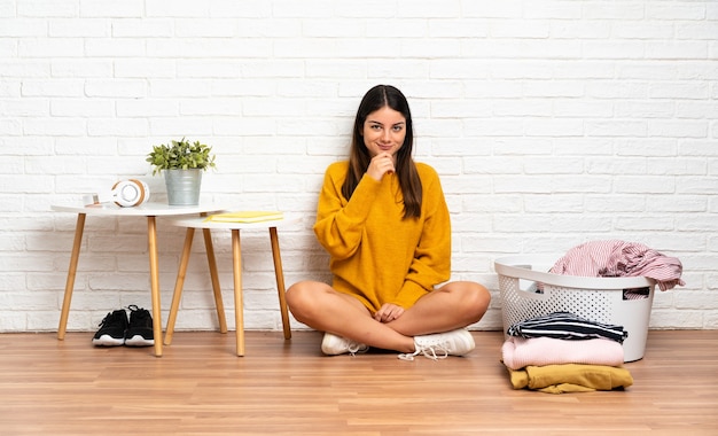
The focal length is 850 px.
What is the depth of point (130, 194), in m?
3.115
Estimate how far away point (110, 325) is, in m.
3.152
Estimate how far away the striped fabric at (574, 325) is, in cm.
263.7
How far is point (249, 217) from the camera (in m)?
3.042
